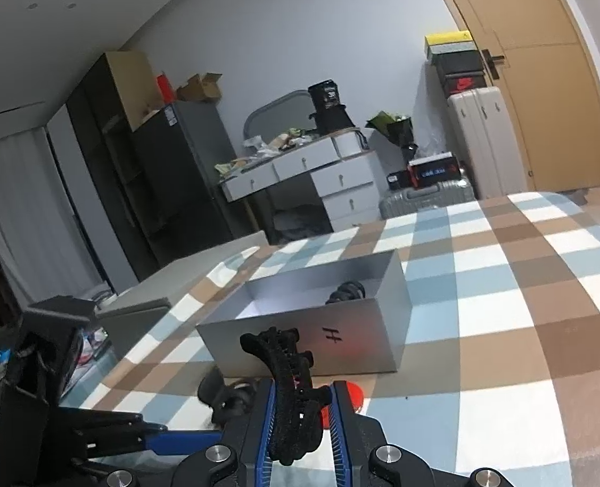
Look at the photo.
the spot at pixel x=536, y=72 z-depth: 151 centimetres
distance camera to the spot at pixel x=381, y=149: 206 centimetres
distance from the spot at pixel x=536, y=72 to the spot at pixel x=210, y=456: 244 centimetres
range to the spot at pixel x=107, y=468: 12 centimetres
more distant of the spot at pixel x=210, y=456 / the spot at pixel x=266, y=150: the spot at pixel x=266, y=150
